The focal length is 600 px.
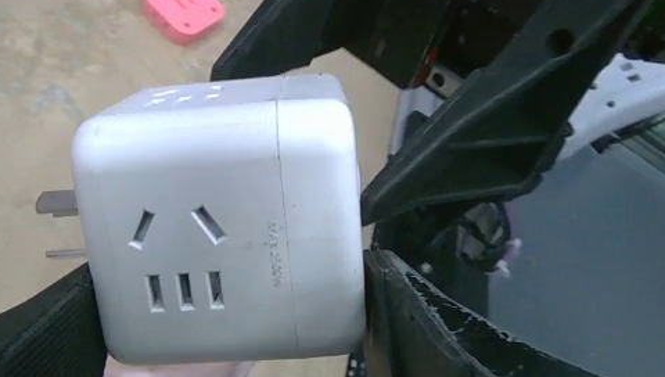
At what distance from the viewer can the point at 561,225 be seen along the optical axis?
0.686 metres

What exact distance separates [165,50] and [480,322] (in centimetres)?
44.7

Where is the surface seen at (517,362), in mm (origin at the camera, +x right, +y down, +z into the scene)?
(26, 24, 88)

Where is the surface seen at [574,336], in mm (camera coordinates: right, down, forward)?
(232, 142, 603)

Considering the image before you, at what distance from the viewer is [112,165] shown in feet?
0.368

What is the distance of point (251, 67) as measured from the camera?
0.214 metres

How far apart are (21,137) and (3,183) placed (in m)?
0.038

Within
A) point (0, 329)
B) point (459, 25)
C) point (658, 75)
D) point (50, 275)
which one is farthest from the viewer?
point (658, 75)

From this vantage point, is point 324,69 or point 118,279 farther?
point 324,69

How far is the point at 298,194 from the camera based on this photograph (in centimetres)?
11.5

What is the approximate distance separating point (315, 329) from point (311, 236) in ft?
0.066

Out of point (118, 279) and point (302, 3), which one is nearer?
point (118, 279)

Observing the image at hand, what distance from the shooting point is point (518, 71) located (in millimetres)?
176

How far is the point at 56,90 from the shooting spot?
418mm

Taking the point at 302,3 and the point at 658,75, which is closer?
the point at 302,3

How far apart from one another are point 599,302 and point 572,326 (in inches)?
2.54

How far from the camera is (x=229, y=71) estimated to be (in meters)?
0.212

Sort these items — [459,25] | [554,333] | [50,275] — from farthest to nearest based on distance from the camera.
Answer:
1. [554,333]
2. [50,275]
3. [459,25]

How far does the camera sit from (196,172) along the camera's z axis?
113 mm

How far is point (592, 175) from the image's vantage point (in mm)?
779

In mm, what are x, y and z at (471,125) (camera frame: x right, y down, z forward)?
(41, -19, 181)

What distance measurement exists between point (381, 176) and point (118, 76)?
0.341m

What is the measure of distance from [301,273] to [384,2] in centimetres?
14.7
